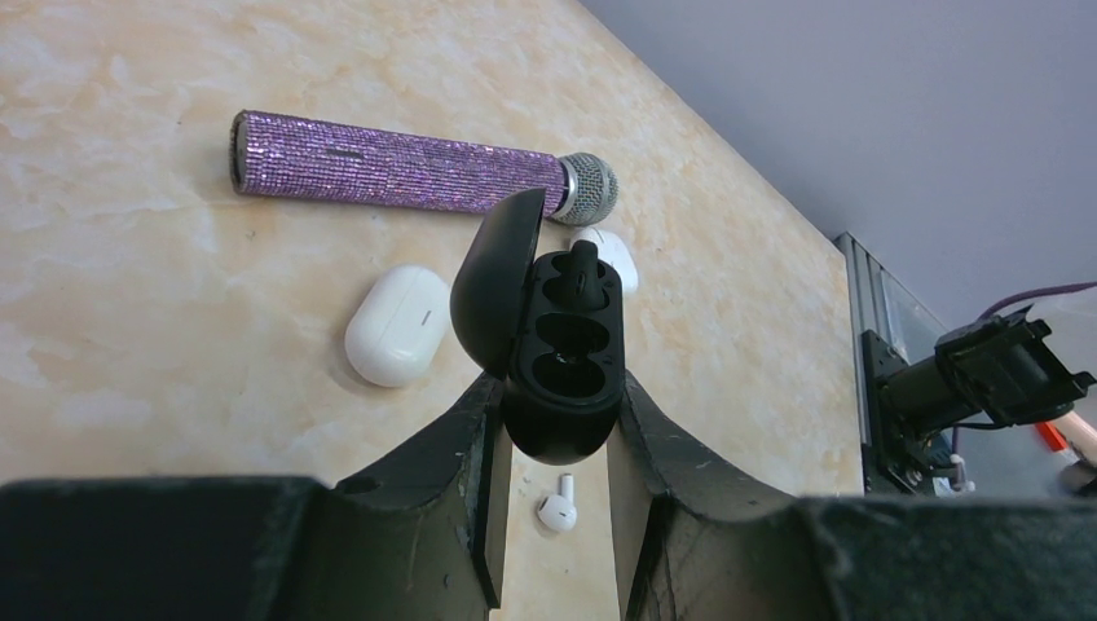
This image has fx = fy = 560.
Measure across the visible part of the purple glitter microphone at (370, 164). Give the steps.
Physical size ≈ 22.4 cm
Edges: (232, 151), (616, 188)
Apparent size = √((616 − 232)² + (188 − 151)²) = 386 px
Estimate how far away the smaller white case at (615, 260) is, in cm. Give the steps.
Physical size ≈ 5.2 cm
Edges: (583, 229), (638, 282)
Apparent size = √((638 − 583)² + (282 − 229)²) = 76 px
Distance from the camera = focal length × physical size ÷ apparent size = 560 × 5.2 ÷ 76 = 38.3 cm
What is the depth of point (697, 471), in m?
0.086
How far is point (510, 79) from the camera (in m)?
0.472
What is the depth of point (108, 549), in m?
0.031
